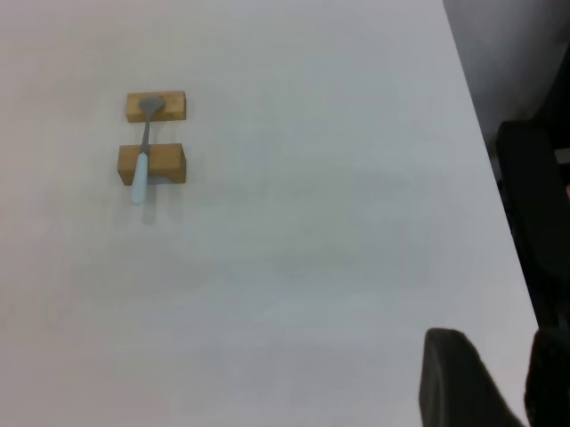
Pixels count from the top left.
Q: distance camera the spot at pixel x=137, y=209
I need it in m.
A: 0.528
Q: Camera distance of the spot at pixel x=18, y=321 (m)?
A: 0.473
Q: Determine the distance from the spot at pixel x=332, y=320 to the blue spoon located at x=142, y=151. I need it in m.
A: 0.237
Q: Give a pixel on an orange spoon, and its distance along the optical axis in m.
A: Not in this picture.
